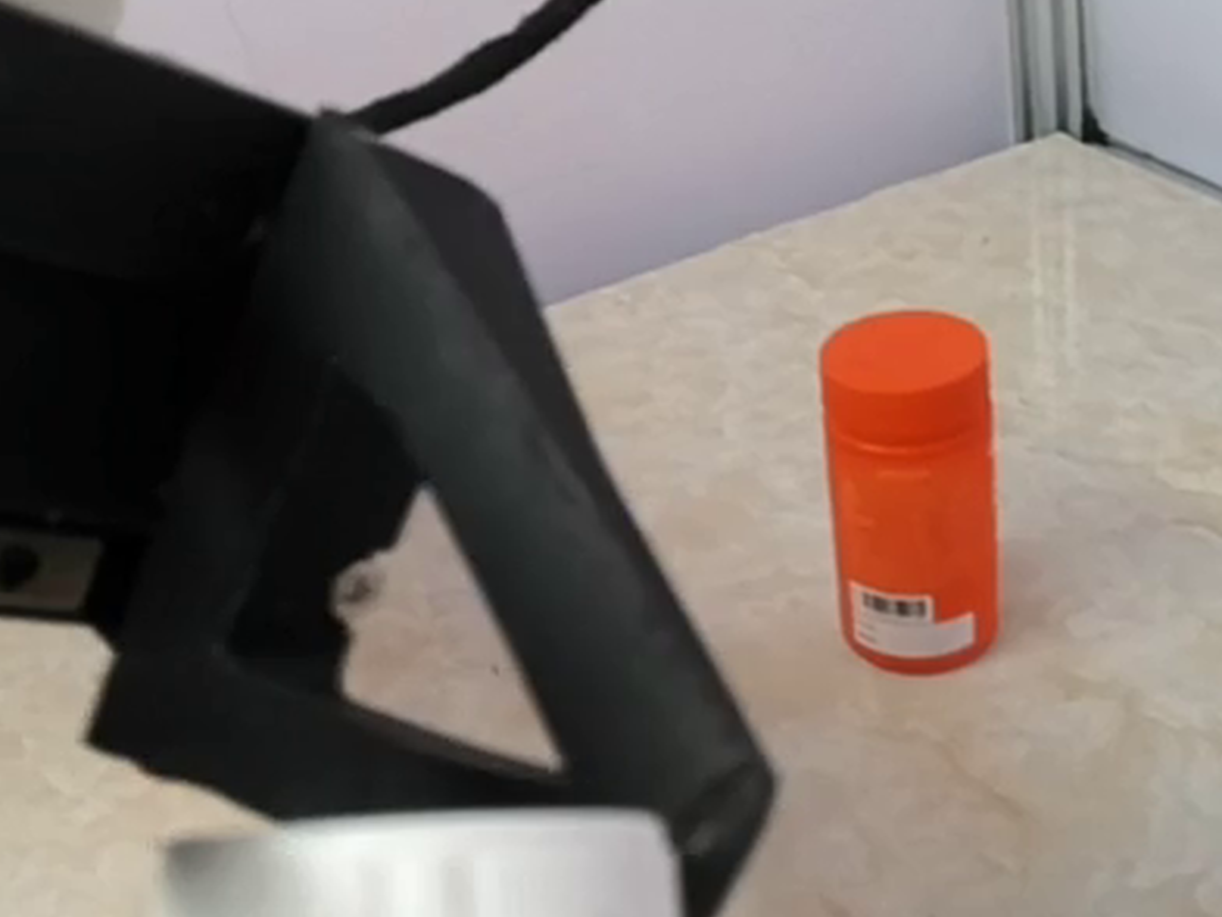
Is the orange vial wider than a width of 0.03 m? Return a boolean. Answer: True
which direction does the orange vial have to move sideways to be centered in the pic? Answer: Left
